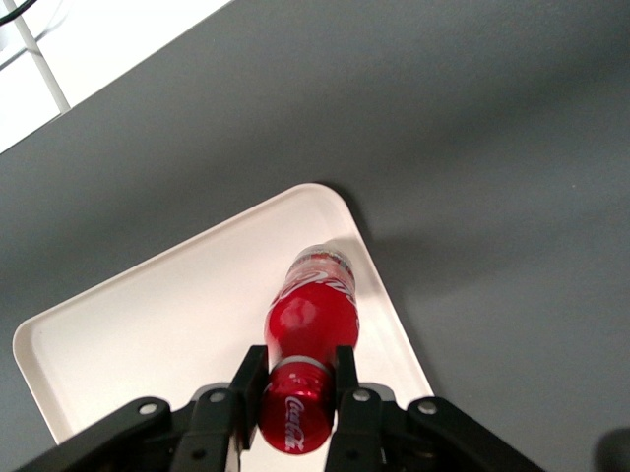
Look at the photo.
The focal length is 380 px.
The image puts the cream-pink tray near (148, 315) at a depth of 35.8cm.
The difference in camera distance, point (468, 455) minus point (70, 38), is -27.4cm.
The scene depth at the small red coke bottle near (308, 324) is 17.3cm.
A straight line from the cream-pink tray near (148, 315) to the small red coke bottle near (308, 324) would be 24.5cm long.
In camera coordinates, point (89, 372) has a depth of 37.7cm.
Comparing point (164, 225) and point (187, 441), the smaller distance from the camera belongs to point (187, 441).
